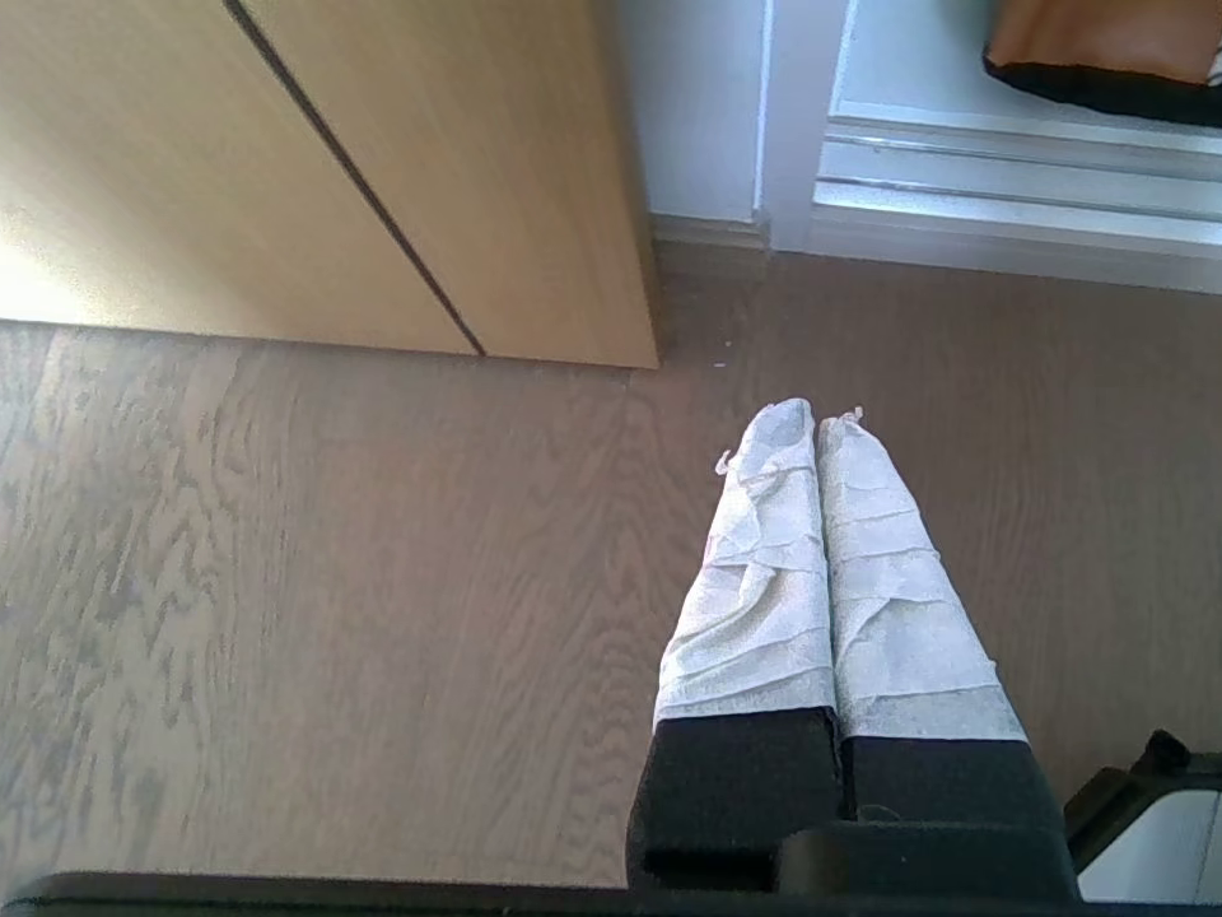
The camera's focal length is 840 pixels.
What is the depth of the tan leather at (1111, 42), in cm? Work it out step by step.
Physical size ≈ 18.2 cm
Endpoints: (990, 42), (1220, 42)
Apparent size = 1220 − 990 = 230 px
Distance = focal length × physical size / apparent size = 840 × 18.2 / 230 = 66.5 cm
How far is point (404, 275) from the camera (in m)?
0.60
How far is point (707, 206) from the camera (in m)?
0.70
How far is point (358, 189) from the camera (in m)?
0.49
